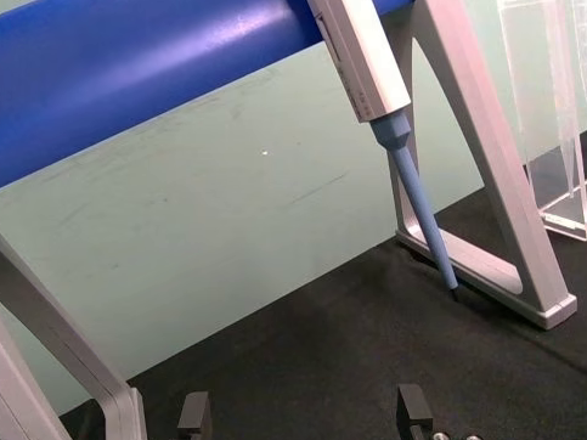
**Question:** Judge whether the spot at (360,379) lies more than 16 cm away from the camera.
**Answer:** yes

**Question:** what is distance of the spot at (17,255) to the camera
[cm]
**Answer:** Measured from the camera, the spot at (17,255) is 28.4 cm away.

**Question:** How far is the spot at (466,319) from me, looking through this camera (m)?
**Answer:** In this image, the depth of the spot at (466,319) is roughly 0.332 m.

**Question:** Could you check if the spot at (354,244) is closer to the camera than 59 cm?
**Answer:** no

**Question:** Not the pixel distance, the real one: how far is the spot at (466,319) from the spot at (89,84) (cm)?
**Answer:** In the real scene, the spot at (466,319) and the spot at (89,84) are separated by 27.5 cm, point to point.

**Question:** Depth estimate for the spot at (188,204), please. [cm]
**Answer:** From the viewpoint of this photo, the spot at (188,204) is 68.7 cm away.

